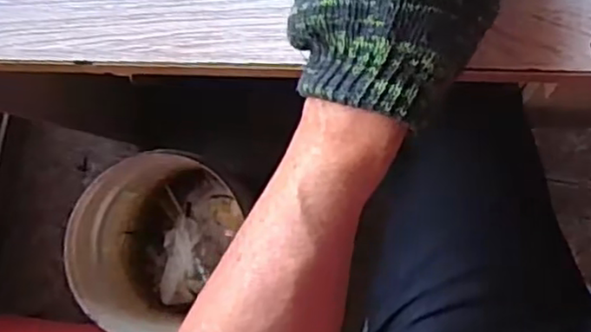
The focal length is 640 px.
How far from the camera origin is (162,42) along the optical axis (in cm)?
37.4

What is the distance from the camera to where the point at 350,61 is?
0.976 feet

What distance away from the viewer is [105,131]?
50.12 inches

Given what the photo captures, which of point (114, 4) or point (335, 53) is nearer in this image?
point (335, 53)

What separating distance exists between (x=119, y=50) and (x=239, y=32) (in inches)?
2.77

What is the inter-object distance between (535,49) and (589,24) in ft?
0.10

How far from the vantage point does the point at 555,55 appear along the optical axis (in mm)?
328

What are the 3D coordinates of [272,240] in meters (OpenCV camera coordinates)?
(-0.010, 0.037, 0.326)

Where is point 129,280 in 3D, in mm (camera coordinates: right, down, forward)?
(-262, 182, 1079)

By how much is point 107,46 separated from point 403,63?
0.18 metres

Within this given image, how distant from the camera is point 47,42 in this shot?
15.32 inches

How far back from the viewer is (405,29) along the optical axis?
28.2 cm

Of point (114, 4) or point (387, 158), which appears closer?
point (387, 158)

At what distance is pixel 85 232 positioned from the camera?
95.0cm

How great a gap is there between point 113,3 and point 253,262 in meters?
0.17

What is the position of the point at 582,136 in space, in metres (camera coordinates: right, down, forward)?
(0.492, -0.051, 1.039)

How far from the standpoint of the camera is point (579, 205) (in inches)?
41.27

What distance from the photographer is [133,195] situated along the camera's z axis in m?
1.05

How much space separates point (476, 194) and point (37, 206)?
32.88 inches

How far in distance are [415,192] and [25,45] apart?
0.34 meters
